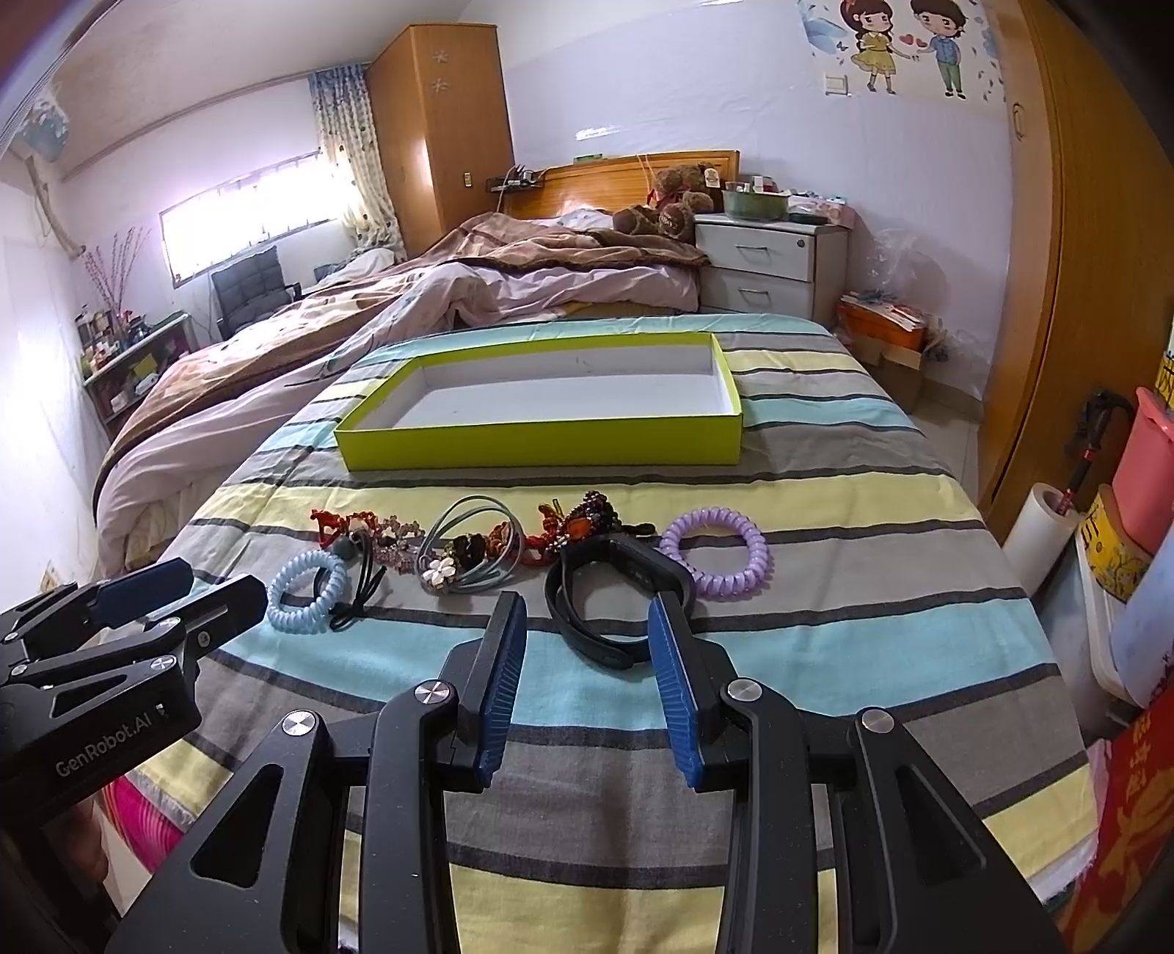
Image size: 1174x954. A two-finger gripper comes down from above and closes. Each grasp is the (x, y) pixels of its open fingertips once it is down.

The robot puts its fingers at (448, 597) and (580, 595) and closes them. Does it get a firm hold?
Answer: No

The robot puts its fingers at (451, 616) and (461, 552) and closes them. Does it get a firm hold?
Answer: No

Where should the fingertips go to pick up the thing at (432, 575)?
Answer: [[409, 600], [480, 567]]

